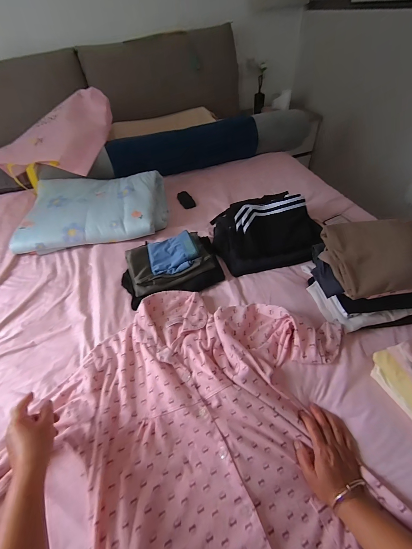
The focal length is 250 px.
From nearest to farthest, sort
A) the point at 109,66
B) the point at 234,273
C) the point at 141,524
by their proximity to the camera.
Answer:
the point at 141,524 → the point at 234,273 → the point at 109,66

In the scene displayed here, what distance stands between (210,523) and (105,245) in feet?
2.551

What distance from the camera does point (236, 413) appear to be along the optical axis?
1.617ft

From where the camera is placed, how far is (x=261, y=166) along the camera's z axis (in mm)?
1194

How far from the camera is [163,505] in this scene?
0.412m

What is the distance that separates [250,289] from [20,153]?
1169mm

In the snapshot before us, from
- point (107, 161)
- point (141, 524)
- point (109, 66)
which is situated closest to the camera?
point (141, 524)

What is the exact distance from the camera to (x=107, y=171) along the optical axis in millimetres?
1088

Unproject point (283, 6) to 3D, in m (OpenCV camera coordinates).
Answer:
(0.520, -1.794, 1.662)

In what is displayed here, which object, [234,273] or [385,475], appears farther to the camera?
[234,273]

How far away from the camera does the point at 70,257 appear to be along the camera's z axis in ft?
2.845

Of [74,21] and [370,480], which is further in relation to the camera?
[74,21]

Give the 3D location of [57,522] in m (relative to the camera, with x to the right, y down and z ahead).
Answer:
(-0.246, 0.413, 0.413)

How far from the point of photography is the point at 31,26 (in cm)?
156.8

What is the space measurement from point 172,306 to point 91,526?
0.433 metres

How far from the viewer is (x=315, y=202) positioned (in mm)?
981

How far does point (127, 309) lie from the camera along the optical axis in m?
0.679

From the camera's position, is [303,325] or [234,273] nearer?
[303,325]

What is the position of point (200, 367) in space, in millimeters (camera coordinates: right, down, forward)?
(-12, 204, 545)

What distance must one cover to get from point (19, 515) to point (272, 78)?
253.9 centimetres

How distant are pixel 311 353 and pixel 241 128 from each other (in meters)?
1.075

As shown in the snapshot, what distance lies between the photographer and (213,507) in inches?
15.96

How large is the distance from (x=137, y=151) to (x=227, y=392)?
3.646ft
